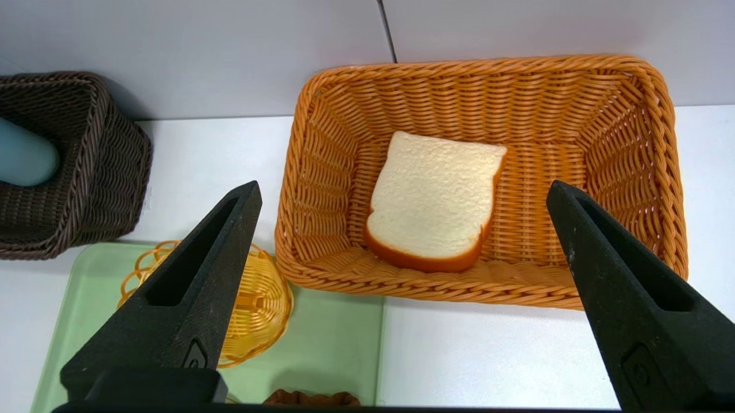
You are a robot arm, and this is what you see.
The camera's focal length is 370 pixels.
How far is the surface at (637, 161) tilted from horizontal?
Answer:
74 deg
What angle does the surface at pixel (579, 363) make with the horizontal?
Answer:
0 deg
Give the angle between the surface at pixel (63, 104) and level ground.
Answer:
83 deg
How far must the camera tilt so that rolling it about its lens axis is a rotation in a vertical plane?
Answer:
69 deg
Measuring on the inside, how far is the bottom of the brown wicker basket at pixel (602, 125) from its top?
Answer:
7.9 centimeters
